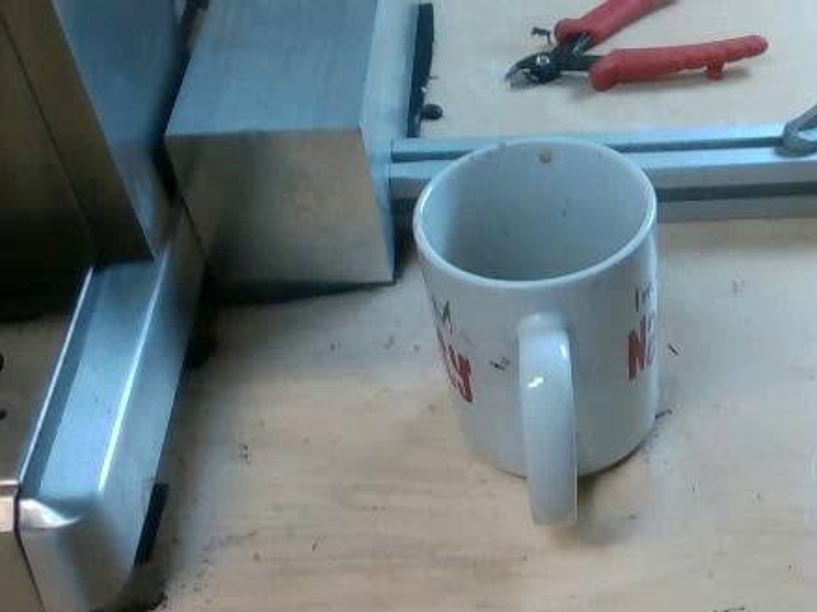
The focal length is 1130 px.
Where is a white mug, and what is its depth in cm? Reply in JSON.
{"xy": [536, 335], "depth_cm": 36.0}
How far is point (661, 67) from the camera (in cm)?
58.5
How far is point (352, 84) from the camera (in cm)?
46.2
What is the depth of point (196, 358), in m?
0.479
